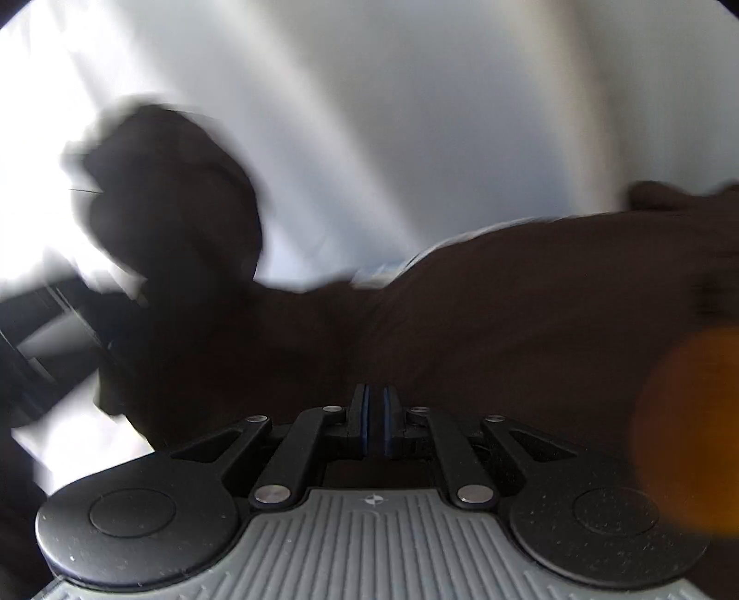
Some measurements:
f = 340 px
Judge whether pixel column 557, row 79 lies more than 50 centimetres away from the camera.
No.

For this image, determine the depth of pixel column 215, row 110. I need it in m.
0.377 metres.

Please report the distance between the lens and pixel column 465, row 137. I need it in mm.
333 millimetres.

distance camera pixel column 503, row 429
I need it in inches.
3.1 inches.

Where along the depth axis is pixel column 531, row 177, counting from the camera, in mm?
334 millimetres.

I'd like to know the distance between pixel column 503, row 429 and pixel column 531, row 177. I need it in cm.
34.2 centimetres.

